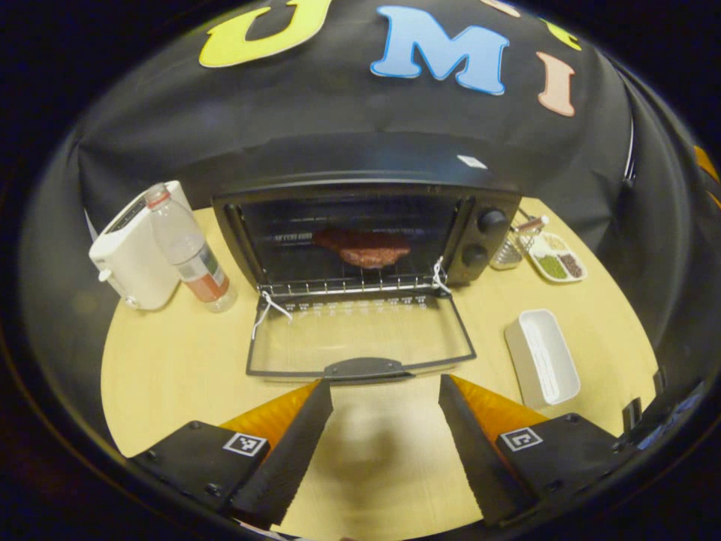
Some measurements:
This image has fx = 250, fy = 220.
1. Which is more close to camera, the spot at pixel 475,430 or the spot at pixel 246,269?
the spot at pixel 475,430
2. Can you tell how far the empty white rectangular tray at 541,358 is from the camera, in mm?
about 239 millimeters
3. So which is further, the spot at pixel 198,327 or the spot at pixel 324,445?
the spot at pixel 198,327
4. What is the distance between the empty white rectangular tray at 541,358 and the spot at pixel 503,383, measured point to point, in mm?
about 76 millimeters
5. Looking at this photo, what's the depth of the spot at pixel 574,206, in mm?
about 643 millimeters
6. I'm wondering how far the spot at pixel 574,206 is from the spot at pixel 246,269. [mm]
about 1101 millimeters
7. What depth would a depth sensor at the camera report for the spot at pixel 503,383, in mm?
about 228 millimeters
8. Does the gap between the lens and the spot at pixel 405,402 exceed 400 millimeters? Return a boolean.
false
